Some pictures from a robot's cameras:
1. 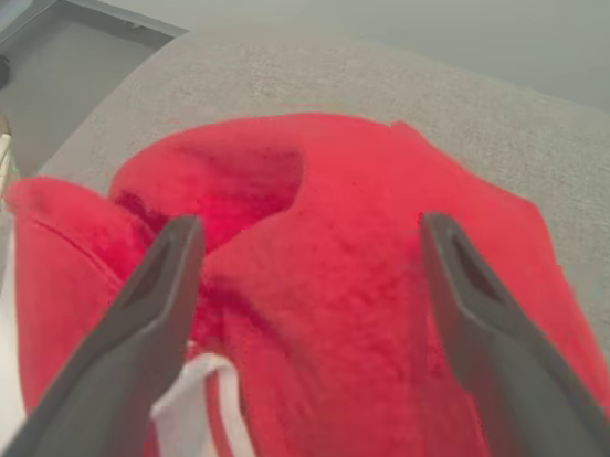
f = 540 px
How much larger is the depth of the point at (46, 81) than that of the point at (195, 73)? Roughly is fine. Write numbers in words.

forty-seven centimetres

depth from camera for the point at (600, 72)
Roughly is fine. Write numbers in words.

fifty-seven centimetres

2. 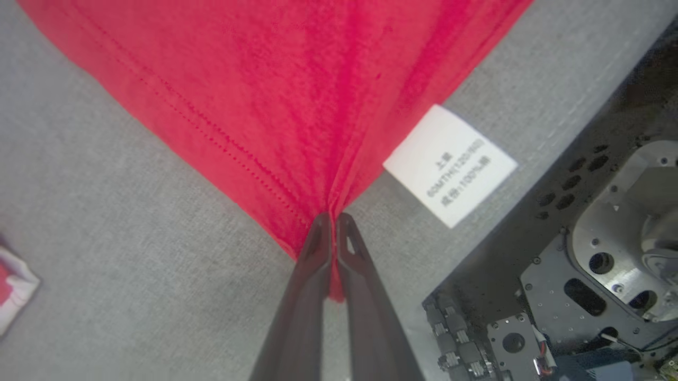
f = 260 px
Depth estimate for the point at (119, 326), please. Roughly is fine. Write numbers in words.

twelve centimetres

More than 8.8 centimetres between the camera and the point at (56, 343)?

yes

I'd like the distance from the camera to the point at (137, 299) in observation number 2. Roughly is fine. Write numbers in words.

twelve centimetres

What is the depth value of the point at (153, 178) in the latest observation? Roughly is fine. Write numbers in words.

eleven centimetres

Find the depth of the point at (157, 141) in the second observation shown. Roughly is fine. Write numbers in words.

eleven centimetres

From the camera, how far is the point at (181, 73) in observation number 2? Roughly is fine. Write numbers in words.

ten centimetres

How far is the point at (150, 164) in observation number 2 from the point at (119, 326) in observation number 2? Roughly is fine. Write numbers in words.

eight centimetres

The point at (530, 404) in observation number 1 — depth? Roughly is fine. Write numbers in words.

seven centimetres

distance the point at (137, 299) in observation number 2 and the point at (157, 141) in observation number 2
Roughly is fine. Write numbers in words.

seven centimetres

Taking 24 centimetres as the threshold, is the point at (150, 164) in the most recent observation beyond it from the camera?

no

